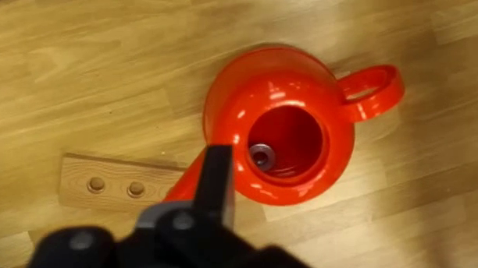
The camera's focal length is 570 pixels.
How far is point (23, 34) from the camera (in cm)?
41.5
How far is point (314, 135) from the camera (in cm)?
40.3
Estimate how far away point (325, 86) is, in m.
0.382
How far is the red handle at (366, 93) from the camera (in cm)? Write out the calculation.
True size ≈ 3.9 cm
Edge pixels: (345, 101), (401, 81)
Size in pixels = √((401 − 345)² + (101 − 81)²) = 59 px
Depth = focal length × true size ÷ size in pixels = 570 × 3.9 ÷ 59 = 37.7 cm
